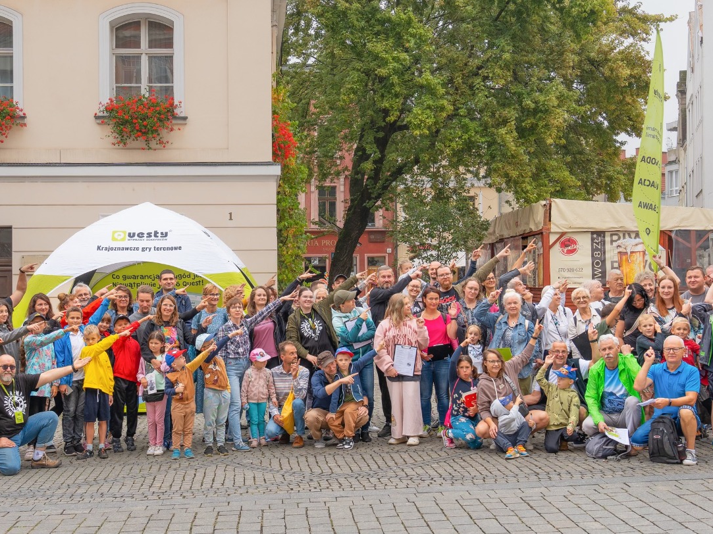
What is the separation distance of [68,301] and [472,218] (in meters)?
21.1

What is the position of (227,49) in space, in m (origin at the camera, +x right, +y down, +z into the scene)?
(-2.20, -3.71, 16.74)

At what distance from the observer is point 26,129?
53.9 feet

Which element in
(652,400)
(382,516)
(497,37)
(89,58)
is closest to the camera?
(382,516)

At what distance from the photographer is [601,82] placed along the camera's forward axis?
81.6ft

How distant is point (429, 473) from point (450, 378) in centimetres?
203

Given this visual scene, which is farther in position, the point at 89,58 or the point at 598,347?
the point at 89,58

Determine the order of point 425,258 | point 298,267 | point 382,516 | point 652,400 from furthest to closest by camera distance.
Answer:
point 425,258, point 298,267, point 652,400, point 382,516

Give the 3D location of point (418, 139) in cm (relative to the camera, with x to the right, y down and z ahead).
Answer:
(154, -317, 2461)

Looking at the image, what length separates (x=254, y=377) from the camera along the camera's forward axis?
33.0ft

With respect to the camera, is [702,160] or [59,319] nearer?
[59,319]

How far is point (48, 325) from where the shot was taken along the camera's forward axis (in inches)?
390

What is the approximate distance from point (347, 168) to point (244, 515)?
2147cm

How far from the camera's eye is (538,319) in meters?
10.2

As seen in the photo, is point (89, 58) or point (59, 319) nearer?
point (59, 319)

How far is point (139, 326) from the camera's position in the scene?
1005cm

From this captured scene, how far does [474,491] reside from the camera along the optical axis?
7.56m

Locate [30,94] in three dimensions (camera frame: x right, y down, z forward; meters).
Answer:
(-5.51, -2.92, 16.49)

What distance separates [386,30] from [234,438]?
47.2 ft

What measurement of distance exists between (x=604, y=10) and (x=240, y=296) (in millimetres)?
14729

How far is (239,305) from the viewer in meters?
10.1

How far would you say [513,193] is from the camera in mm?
23110

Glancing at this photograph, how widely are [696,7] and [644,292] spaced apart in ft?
152
